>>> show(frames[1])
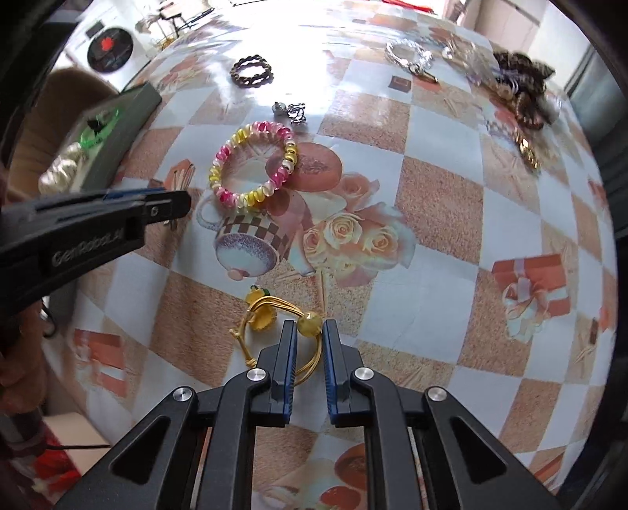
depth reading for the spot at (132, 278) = 15.7 centimeters
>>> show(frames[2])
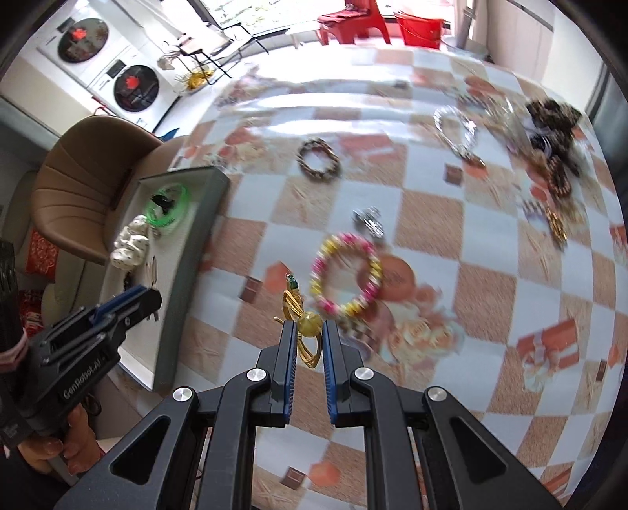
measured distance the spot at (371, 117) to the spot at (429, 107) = 8.5 centimeters
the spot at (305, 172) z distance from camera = 26.6 centimeters
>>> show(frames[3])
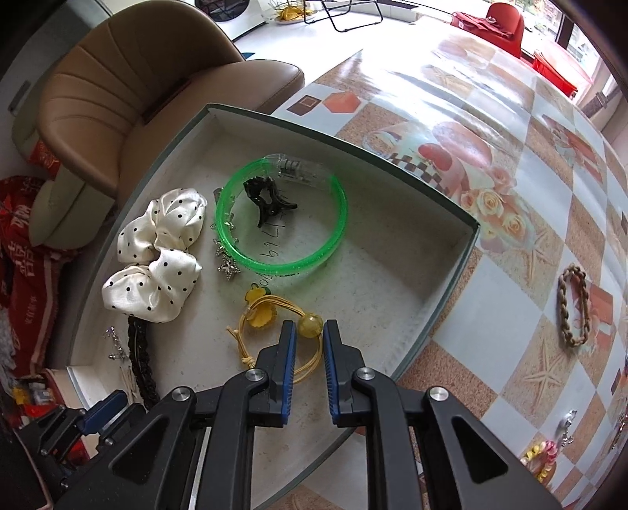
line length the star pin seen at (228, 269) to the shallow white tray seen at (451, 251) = 13.4 centimeters
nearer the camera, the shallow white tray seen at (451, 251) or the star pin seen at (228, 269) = the shallow white tray
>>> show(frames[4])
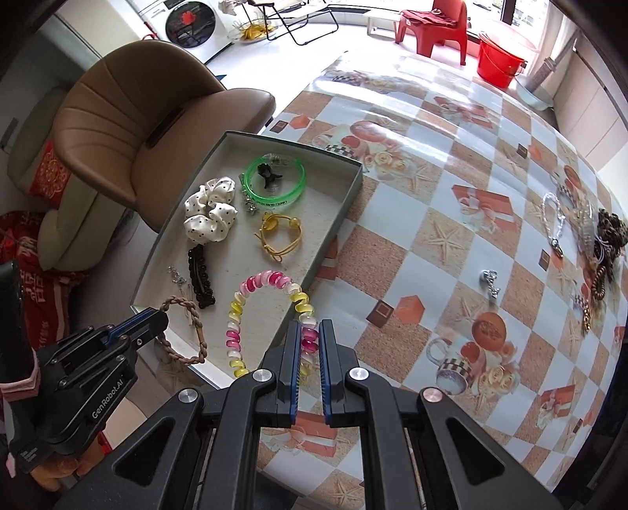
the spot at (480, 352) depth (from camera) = 20.7 centimeters
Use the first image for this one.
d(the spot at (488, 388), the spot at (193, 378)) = 19.6 centimeters
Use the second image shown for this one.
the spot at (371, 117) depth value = 26.0 centimeters
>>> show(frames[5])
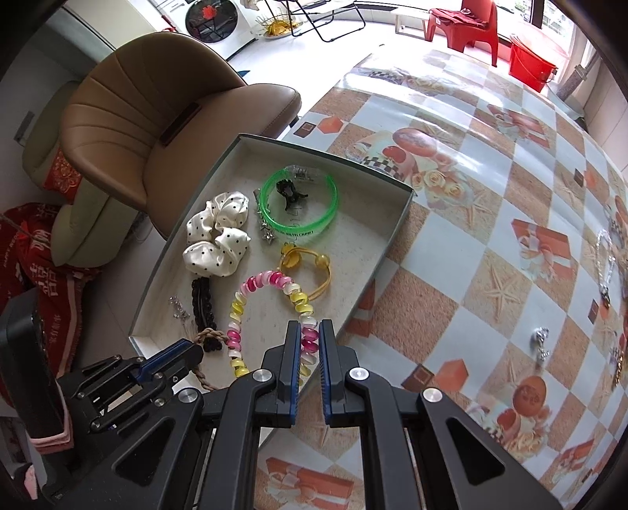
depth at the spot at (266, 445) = 19.9 centimeters
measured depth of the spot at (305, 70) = 112.3 centimeters
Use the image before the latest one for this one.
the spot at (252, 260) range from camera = 28.1 centimeters
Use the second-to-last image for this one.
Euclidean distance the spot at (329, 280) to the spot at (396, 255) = 7.9 centimeters
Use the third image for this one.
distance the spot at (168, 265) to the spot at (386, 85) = 22.8 centimeters
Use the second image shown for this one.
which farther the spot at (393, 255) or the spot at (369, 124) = the spot at (369, 124)
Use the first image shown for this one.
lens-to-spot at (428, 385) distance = 11.8 centimeters
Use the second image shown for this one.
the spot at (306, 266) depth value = 23.4 centimeters
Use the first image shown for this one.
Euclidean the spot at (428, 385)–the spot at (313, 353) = 7.3 centimeters
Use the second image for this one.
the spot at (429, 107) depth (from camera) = 23.7 centimeters
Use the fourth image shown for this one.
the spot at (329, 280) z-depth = 26.2 centimeters
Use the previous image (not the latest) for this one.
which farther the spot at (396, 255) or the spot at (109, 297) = the spot at (109, 297)
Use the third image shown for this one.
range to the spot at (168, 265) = 12.8 centimeters
